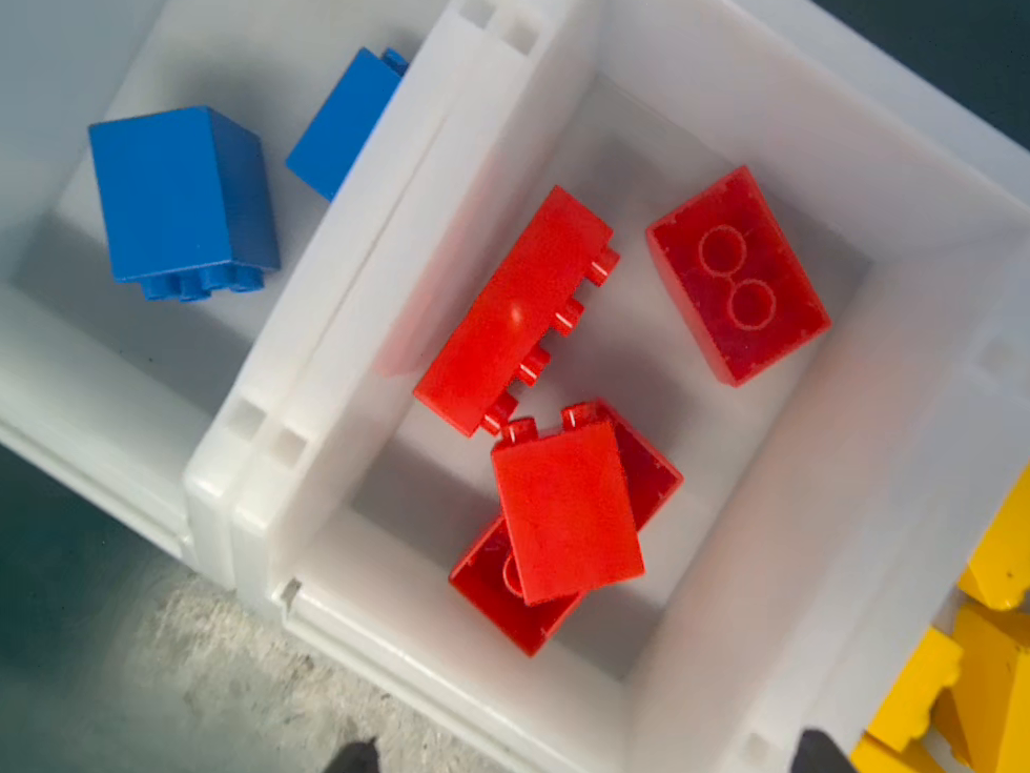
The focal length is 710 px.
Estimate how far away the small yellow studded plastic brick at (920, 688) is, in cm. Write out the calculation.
Real size ≈ 3.2 cm
Opposite edges: (886, 745), (951, 639)
Apparent size = √((951 − 886)² + (745 − 639)²) = 124 px
Distance = focal length × real size / apparent size = 710 × 3.2 / 124 = 18.3 cm
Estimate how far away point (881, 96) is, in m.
0.143
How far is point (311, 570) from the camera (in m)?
0.179
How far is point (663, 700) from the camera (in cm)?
18.7
